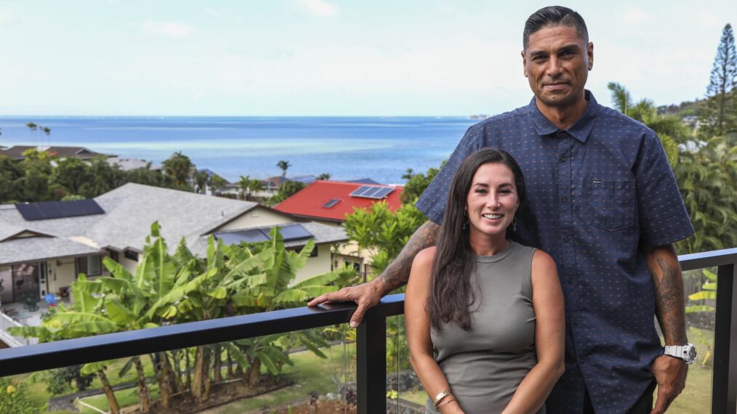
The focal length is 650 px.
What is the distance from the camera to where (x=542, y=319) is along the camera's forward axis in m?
1.53

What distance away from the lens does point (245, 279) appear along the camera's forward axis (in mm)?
6824

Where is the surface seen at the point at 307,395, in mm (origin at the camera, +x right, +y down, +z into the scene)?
(-181, 563, 1934)

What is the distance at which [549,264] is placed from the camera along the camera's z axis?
5.15ft

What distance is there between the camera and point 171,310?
6141mm

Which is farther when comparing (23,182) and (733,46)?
(23,182)

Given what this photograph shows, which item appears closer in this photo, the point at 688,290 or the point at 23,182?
the point at 688,290

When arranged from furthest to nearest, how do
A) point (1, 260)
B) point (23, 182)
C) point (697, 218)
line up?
1. point (23, 182)
2. point (1, 260)
3. point (697, 218)

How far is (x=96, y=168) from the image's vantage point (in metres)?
53.9

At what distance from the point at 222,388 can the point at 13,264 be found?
30246mm

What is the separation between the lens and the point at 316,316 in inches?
64.0

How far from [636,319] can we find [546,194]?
1.33ft

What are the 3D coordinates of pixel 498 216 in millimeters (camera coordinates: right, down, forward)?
(309, 22, 1545)

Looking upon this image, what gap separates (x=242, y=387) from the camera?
1989 mm

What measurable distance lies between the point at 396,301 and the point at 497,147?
1.62 ft

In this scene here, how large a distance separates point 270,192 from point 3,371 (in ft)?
220

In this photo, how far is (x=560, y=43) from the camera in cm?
162

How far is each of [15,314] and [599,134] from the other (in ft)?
107

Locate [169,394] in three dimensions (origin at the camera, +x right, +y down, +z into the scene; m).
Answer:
(-0.67, 0.63, 2.18)

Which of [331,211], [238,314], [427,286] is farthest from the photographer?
[331,211]

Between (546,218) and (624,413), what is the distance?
547 millimetres

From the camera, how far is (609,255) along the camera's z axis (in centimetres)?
165

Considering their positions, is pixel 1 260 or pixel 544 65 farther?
pixel 1 260
